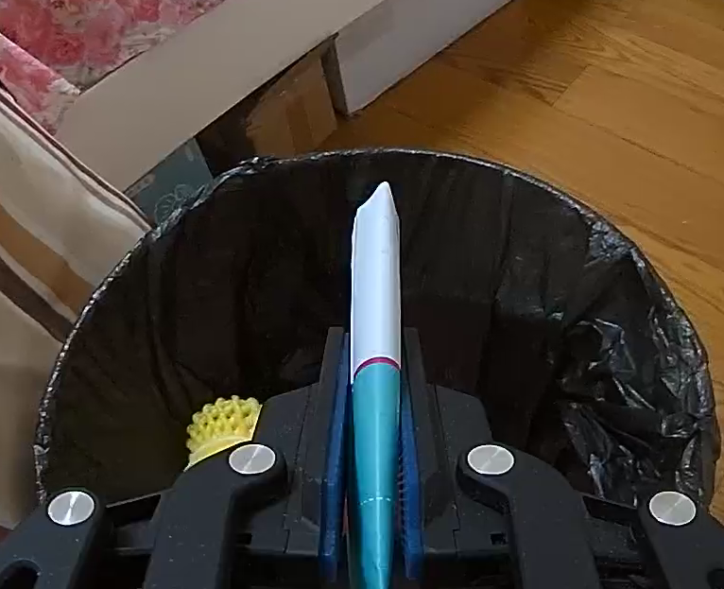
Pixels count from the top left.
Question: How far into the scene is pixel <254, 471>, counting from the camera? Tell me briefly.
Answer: From the viewpoint of this photo, pixel <254, 471> is 7.8 cm away.

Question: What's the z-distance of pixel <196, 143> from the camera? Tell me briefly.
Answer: Pixel <196, 143> sits 87.3 cm from the camera.

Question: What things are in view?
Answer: A teal-and-white tube in a black gripper, a bin with a black liner, a bumpy yellow object, a cardboard box, floral and striped fabric, and a wooden floor.

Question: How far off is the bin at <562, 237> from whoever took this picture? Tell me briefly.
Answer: Along the camera's viewing axis, the bin at <562, 237> is 25.0 cm out.

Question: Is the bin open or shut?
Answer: The bin is open at the top.

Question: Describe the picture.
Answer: A black gripper holds a slim teal-and-white object over an open bin lined with a black plastic bag, on a wooden floor.

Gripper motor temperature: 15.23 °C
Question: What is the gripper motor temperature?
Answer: 15.23 °C

